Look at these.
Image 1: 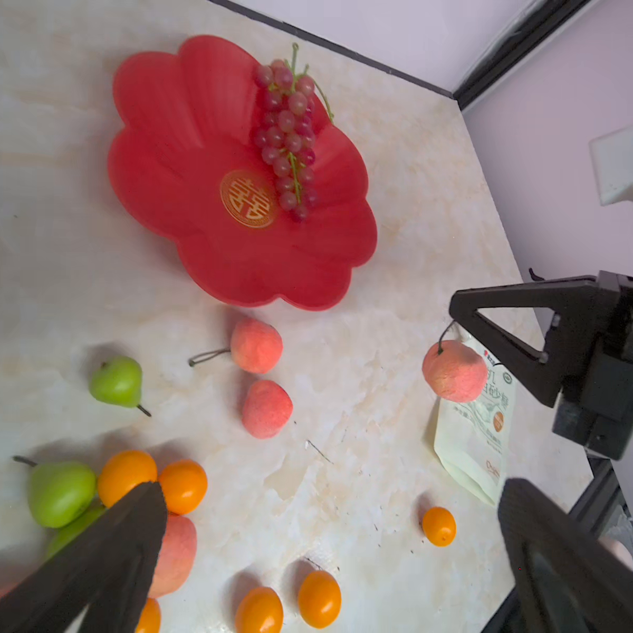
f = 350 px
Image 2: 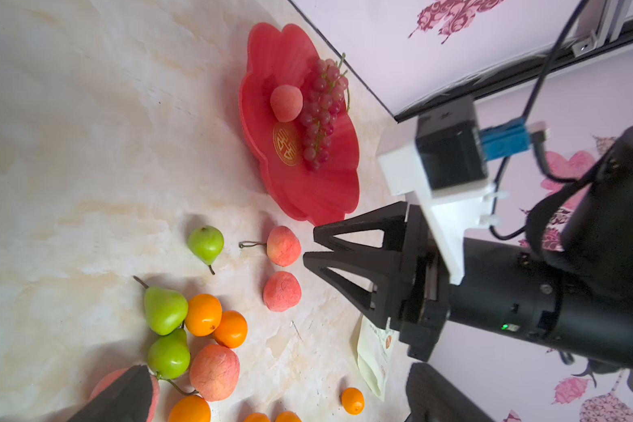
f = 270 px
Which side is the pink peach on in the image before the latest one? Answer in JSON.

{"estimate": "right"}

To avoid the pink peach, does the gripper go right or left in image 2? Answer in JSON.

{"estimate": "right"}

